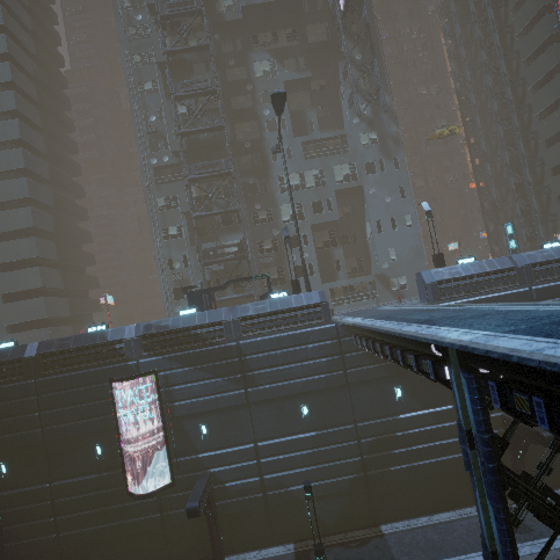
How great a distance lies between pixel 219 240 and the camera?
35246mm

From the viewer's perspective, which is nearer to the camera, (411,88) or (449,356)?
(449,356)

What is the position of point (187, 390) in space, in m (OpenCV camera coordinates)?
(-5.42, 6.46, 21.64)

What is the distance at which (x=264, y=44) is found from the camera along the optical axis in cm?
3852

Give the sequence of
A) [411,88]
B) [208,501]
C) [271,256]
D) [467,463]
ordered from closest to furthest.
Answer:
[467,463] < [208,501] < [271,256] < [411,88]

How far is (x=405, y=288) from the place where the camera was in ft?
121

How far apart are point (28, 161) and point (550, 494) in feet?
152

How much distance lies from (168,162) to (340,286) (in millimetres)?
21190

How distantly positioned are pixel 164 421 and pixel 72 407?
549cm

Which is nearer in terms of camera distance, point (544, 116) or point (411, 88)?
point (544, 116)

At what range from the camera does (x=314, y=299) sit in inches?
894

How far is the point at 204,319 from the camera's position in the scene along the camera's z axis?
74.0 ft

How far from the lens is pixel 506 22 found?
1630 inches

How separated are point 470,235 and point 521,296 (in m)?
45.4

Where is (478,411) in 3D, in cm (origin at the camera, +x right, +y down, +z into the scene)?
(463, 307, 857)

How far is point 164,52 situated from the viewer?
116 feet

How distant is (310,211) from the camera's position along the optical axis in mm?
37074

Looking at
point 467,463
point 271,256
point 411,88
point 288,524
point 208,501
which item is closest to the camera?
point 467,463

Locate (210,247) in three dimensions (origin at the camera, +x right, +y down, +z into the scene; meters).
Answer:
(-6.37, -2.95, 34.14)

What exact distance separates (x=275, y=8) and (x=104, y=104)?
152 feet

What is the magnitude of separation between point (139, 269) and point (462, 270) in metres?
59.3

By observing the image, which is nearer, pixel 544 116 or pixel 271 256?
pixel 271 256

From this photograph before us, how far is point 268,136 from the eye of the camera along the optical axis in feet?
123
